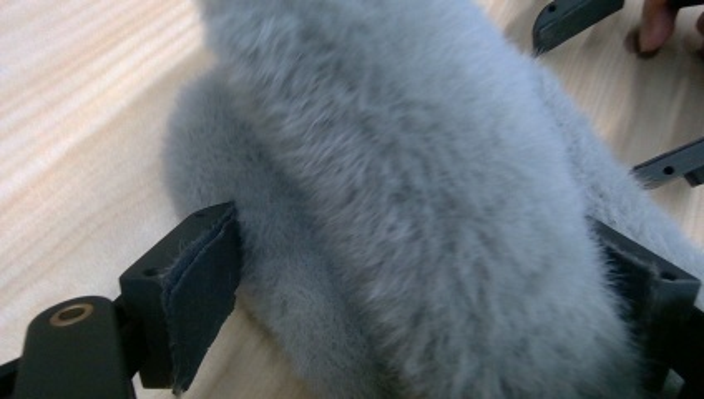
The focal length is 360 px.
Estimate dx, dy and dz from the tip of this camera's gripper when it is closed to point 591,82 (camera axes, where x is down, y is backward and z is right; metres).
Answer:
(-0.064, -0.060, 0.107)

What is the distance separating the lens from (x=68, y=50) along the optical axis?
12.8 cm

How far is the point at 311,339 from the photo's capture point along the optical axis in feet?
0.287

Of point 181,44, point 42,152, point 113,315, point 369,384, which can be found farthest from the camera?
point 181,44

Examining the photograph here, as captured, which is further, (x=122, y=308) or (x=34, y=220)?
(x=34, y=220)

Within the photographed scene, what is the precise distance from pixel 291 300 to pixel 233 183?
35 mm

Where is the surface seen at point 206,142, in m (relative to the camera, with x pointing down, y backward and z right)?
(-0.016, -0.102, -0.041)

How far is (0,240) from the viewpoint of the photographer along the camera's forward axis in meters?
0.102

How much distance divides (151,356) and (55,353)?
0.016 metres

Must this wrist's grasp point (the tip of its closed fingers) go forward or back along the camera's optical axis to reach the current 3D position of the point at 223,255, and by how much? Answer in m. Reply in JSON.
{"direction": "back", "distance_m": 0.030}

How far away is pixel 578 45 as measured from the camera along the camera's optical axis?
0.182 meters

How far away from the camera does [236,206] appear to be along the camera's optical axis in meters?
0.096

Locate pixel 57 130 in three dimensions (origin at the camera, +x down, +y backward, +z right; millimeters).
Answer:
(-23, -116, -96)

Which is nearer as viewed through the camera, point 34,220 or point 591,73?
point 34,220

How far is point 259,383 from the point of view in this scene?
100mm

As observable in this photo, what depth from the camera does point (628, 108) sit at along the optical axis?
17.1 centimetres

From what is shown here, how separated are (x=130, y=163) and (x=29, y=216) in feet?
0.100

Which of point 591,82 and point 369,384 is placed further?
point 591,82

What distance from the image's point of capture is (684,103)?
0.180 metres

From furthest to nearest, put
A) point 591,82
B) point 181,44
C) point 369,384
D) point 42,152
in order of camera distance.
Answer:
point 591,82, point 181,44, point 42,152, point 369,384

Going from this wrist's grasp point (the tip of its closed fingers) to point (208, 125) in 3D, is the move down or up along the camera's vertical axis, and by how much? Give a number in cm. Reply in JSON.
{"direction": "up", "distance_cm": 2.9}

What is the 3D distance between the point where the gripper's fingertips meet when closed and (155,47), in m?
0.109

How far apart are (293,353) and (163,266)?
0.039m

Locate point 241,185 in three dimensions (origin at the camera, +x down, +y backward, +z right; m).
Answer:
(-0.004, -0.098, -0.030)

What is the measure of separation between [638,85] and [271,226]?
0.196 meters

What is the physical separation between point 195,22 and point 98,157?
67 mm

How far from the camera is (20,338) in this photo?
92 mm
